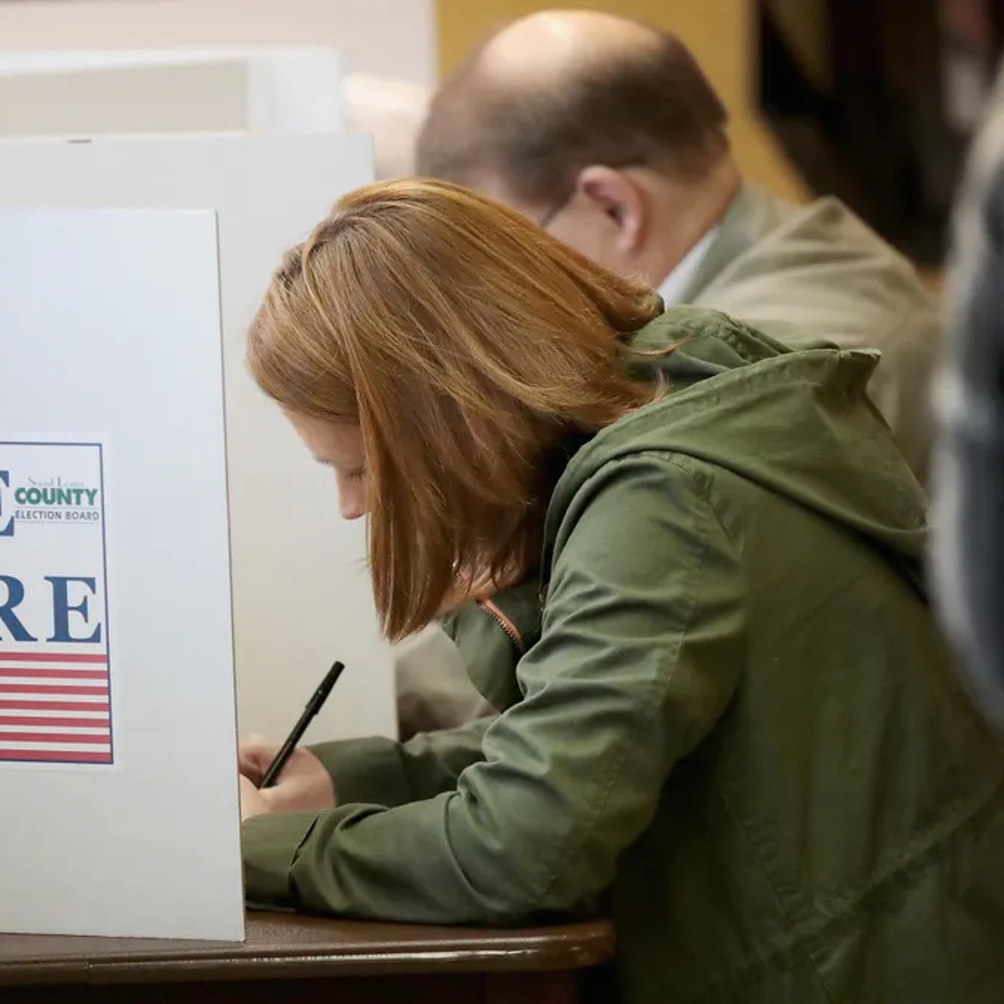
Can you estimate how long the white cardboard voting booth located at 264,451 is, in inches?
21.7 in
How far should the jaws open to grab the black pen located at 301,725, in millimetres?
9 mm
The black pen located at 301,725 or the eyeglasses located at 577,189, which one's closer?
the black pen
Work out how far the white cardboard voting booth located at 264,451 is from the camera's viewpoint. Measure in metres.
2.329 m
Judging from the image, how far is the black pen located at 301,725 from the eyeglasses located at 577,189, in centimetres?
72.0 cm
